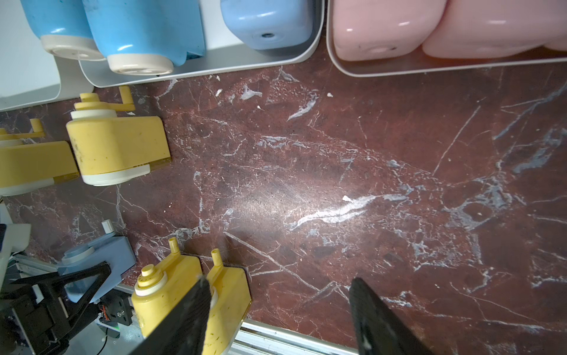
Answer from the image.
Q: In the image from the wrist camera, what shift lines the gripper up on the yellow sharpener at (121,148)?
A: Left 16.9 centimetres; up 1.7 centimetres.
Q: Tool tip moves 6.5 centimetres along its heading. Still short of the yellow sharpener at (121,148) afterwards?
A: Yep.
